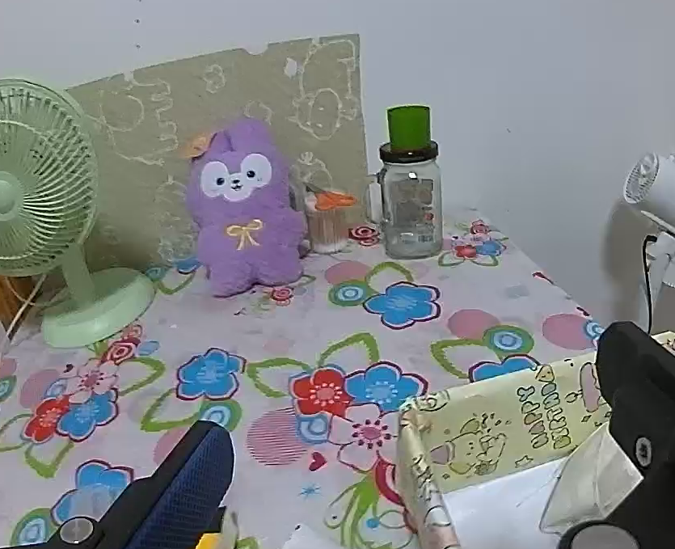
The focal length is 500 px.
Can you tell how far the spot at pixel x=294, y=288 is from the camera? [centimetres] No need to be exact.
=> Roughly 61 centimetres
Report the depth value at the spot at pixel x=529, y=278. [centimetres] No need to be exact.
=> Roughly 55 centimetres
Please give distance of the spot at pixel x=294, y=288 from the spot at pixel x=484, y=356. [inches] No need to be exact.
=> Roughly 10 inches
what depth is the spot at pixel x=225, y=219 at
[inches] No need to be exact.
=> Roughly 23 inches
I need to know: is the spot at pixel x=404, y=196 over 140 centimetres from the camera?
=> No
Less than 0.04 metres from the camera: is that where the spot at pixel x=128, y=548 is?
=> No
